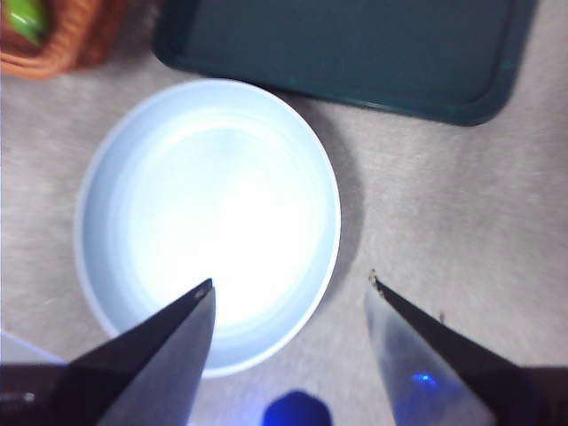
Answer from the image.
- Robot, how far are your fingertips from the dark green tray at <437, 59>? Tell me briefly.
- 7.8 in from the fingertips.
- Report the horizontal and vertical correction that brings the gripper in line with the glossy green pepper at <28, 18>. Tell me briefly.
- The offset is 8.3 in left and 4.0 in up.
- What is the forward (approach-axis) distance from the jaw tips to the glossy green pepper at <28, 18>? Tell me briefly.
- About 9.6 in, forward only.
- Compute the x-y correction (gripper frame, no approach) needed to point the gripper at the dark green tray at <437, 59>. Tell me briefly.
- It's 3.7 in right and 2.8 in up.
